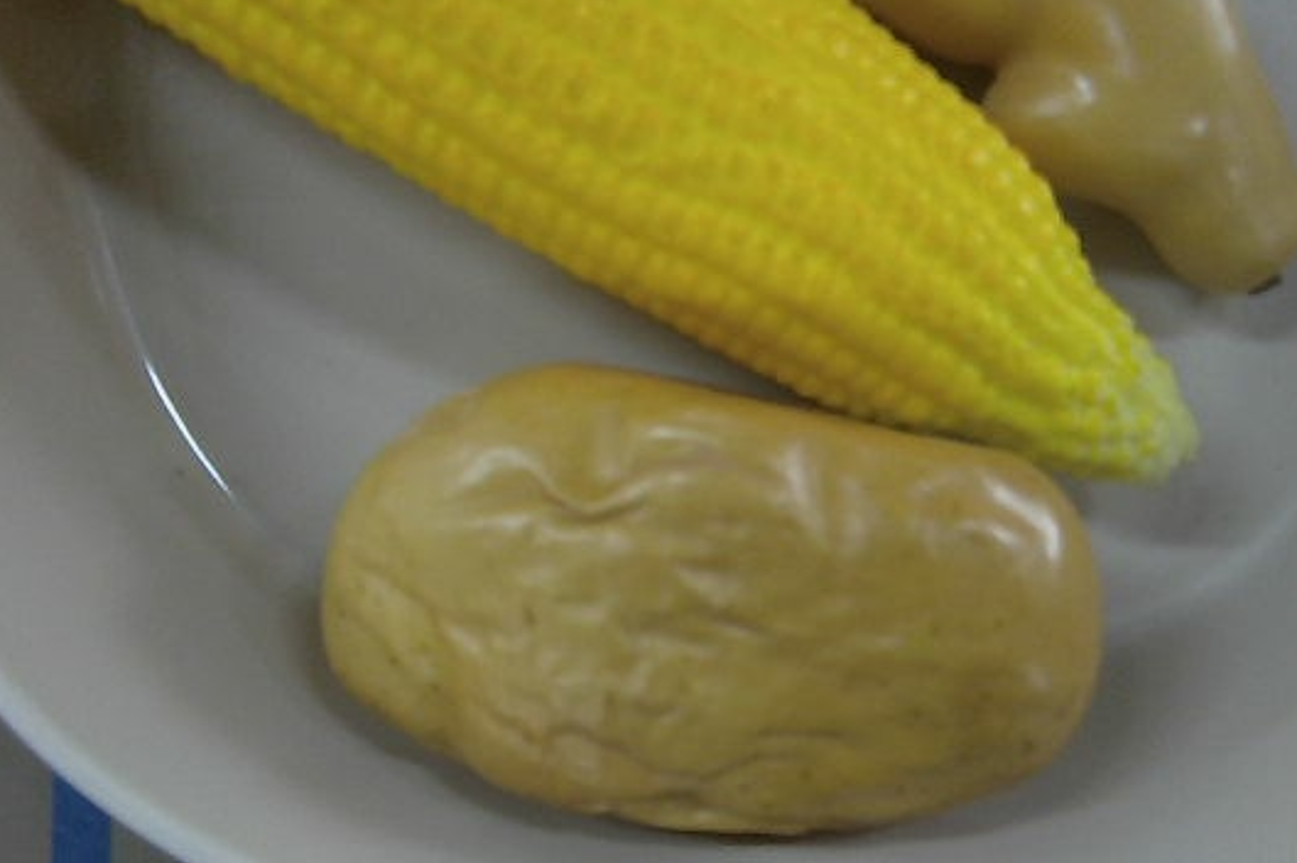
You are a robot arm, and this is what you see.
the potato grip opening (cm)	5
